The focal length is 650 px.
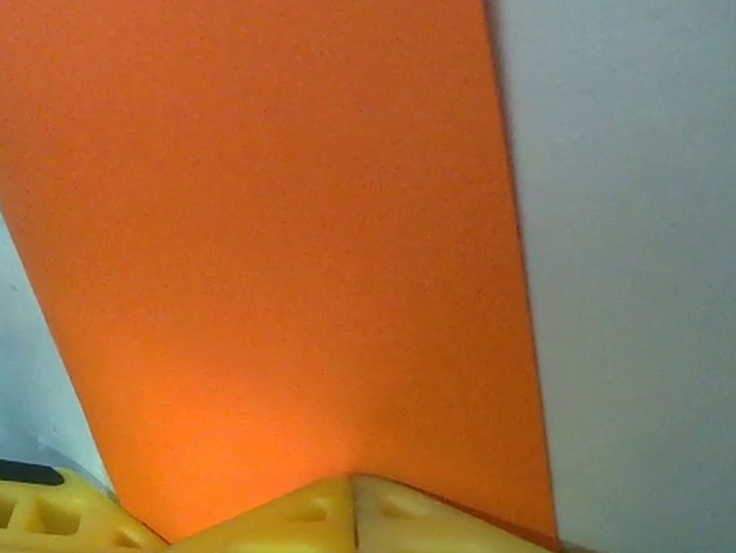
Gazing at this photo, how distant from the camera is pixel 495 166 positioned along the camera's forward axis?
0.211ft

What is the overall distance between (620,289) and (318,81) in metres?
0.04

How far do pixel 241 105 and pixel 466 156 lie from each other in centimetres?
3.2

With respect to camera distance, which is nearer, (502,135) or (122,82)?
(502,135)

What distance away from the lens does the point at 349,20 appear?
0.07 m

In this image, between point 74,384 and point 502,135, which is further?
point 74,384

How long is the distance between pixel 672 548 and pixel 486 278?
0.03 meters

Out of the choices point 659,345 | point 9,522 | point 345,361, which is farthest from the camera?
point 9,522

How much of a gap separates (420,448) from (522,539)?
0.054 feet

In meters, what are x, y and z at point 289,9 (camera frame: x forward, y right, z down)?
(0.072, -0.009, -0.030)

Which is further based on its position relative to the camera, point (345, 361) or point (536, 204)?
point (345, 361)

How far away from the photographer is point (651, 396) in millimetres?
63

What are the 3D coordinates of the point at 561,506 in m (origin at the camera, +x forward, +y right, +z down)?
(0.074, 0.022, 0.026)

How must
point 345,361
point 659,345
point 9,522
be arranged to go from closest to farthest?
point 659,345, point 345,361, point 9,522

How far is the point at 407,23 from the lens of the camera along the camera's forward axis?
6.5 cm

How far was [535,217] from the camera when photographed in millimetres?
64

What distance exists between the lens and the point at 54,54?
101 mm

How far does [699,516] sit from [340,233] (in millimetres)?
49

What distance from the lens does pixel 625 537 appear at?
0.07 m

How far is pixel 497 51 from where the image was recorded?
0.199 ft

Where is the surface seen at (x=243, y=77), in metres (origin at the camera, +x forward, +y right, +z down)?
(0.080, -0.015, -0.025)

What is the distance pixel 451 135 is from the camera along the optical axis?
0.216 feet

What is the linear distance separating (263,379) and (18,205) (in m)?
0.07
